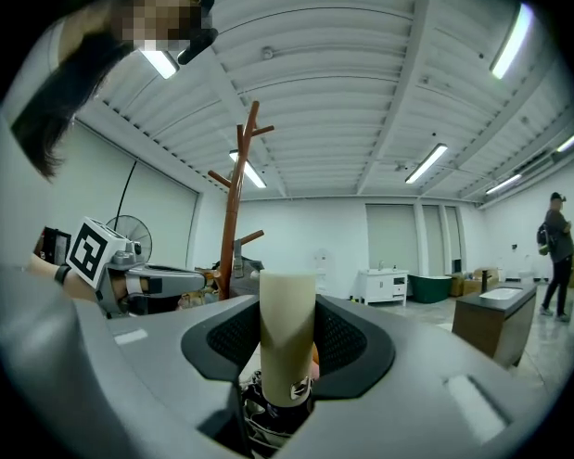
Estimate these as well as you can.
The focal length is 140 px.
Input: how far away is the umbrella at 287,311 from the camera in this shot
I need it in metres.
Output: Around 0.069 m.
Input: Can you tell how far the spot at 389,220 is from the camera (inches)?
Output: Around 122.9 in.
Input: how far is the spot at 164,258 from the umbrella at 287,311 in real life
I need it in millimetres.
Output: Around 3613 mm.
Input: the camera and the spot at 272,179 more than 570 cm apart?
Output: No.
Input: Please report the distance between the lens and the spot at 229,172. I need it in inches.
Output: Around 117.0 in.
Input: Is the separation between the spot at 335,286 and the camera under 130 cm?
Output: No.
